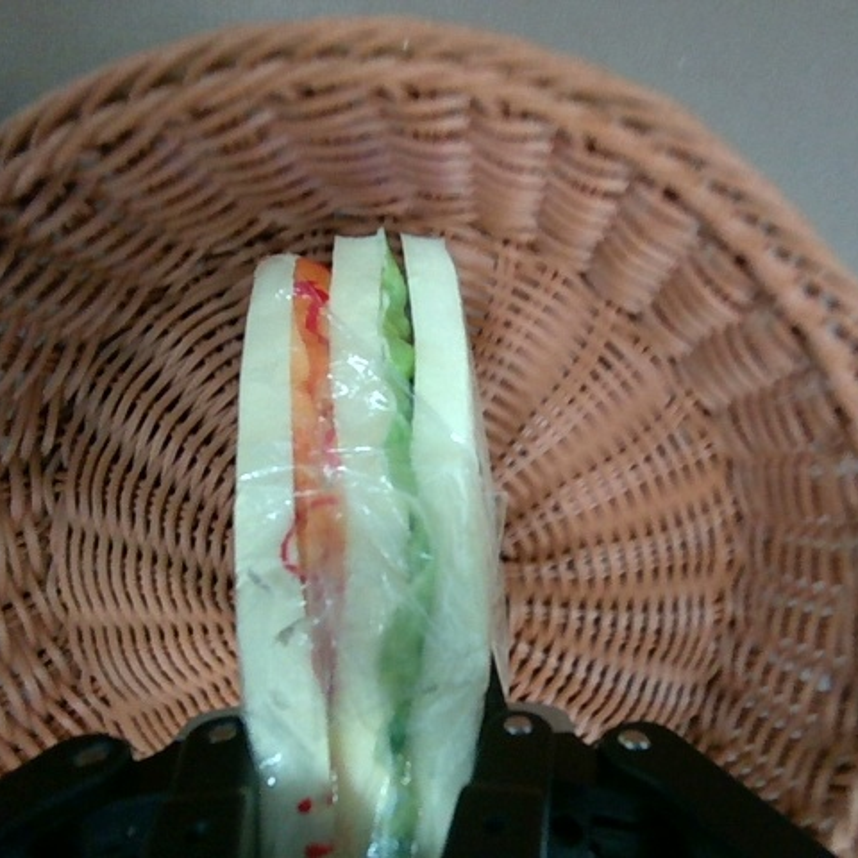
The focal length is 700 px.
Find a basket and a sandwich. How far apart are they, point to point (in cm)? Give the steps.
Basket: pixel (715, 445), depth ≈ 20.4 cm
Sandwich: pixel (367, 574), depth ≈ 13.7 cm
Difference in the image plane ≈ 9.4 cm
Depth difference = 20.4 − 13.7 = 6.7 cm
Distance = √(difference in the image plane² + depth difference²) = √(9.4² + 6.7²) = 11.5 cm
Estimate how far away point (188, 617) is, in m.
0.217
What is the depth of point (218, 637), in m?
0.217
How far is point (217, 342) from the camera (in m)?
0.201
